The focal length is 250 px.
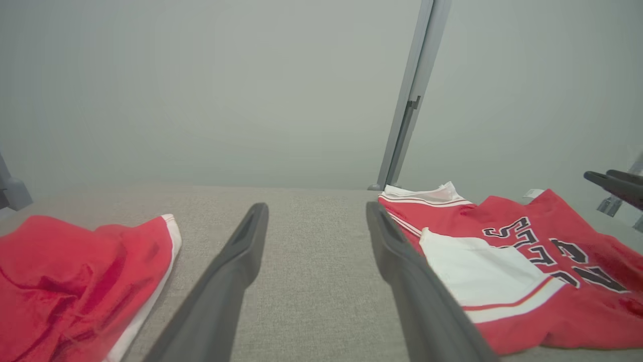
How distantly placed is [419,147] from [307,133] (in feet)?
1.073

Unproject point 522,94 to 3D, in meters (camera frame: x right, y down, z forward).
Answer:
(0.555, -0.270, 0.662)

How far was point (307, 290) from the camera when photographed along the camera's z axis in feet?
0.715

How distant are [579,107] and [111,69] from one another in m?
1.226

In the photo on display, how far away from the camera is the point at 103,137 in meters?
0.547

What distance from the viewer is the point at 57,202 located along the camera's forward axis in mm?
319

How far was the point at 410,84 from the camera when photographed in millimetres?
619

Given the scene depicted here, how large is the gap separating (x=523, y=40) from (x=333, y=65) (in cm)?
48.6

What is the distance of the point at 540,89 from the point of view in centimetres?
66.1

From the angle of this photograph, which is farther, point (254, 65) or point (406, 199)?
point (254, 65)

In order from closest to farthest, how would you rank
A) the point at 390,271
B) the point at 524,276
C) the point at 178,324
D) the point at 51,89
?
the point at 178,324 → the point at 390,271 → the point at 524,276 → the point at 51,89

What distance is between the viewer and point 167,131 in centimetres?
56.6

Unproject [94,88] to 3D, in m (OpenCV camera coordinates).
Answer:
(-0.477, -0.217, 0.496)

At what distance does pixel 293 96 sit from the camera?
0.579m

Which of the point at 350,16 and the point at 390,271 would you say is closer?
the point at 390,271

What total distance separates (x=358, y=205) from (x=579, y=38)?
0.790m

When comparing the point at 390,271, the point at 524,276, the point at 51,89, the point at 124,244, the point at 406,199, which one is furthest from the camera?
the point at 51,89

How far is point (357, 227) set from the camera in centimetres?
31.2

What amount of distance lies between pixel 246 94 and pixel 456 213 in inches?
19.32

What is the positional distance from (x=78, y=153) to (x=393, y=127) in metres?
0.775

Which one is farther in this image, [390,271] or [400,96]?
[400,96]

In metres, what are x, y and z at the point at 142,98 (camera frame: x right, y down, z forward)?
(-0.388, -0.202, 0.524)

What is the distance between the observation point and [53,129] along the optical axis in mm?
520
